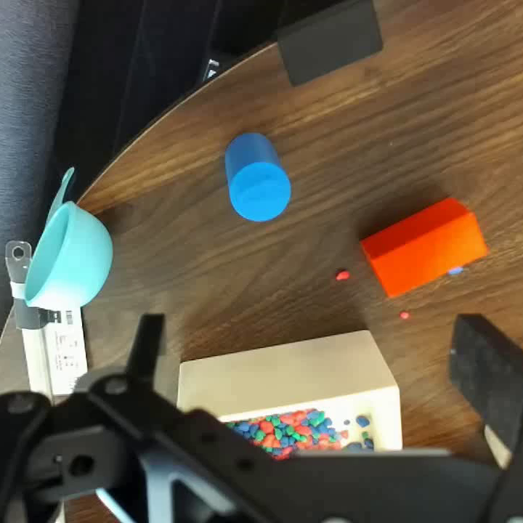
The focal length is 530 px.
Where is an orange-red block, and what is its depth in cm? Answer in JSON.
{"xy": [431, 242], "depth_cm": 30.8}
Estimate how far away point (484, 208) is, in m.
0.327
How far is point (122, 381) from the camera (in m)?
0.119
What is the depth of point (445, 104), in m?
0.300
